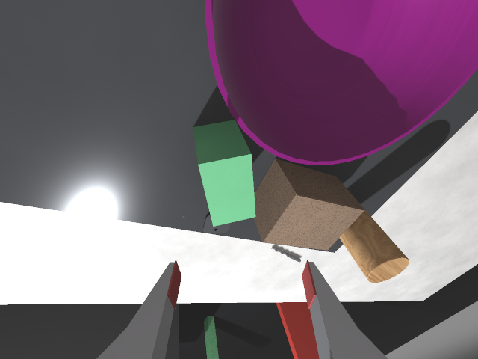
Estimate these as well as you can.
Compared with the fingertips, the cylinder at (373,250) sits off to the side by 12.3cm to the right.
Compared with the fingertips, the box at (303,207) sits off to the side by 5.1cm to the right.
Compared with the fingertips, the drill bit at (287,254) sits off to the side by 6.3cm to the right.
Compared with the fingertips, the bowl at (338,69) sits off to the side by 7.3cm to the right.
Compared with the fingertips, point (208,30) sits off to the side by 1.5cm to the left.
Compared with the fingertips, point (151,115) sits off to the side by 6.6cm to the left.
